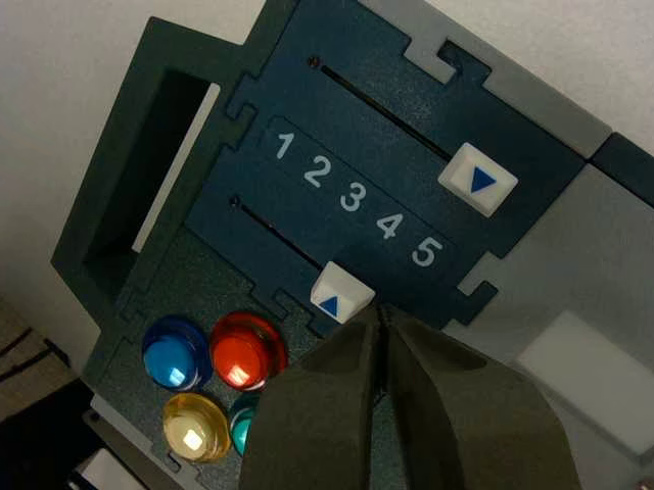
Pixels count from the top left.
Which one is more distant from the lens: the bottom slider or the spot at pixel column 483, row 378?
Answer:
bottom slider
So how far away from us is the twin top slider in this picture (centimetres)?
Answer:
11.6
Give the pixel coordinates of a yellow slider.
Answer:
Not found
